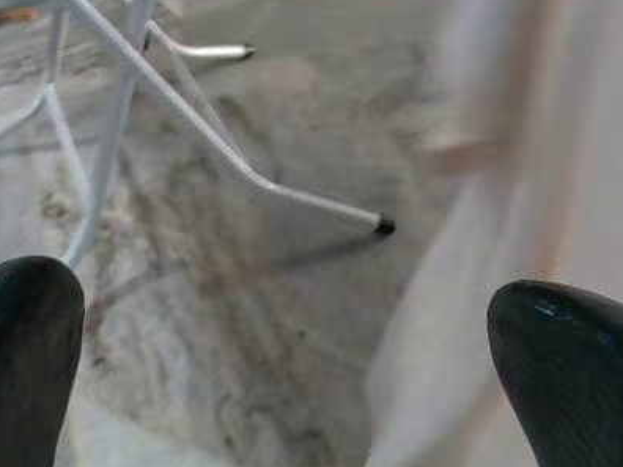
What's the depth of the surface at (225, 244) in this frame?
97.3 cm

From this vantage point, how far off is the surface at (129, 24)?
69.3 cm

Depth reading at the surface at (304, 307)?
89.6 cm

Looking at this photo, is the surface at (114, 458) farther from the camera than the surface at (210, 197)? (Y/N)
N

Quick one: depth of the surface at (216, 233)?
98.8 cm

